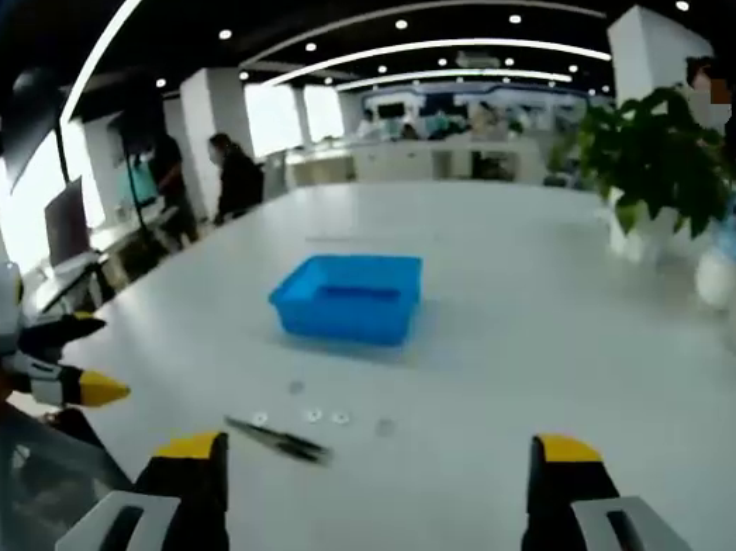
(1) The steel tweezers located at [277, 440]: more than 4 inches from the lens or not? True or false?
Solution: True
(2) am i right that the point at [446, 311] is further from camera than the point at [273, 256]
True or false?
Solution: False
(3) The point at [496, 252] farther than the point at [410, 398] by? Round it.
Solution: Approximately 9 inches
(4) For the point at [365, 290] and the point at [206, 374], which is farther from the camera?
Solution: The point at [365, 290]
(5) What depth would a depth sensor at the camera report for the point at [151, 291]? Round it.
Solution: Approximately 22 inches
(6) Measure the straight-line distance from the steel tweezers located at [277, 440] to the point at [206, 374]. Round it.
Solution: Approximately 6 inches
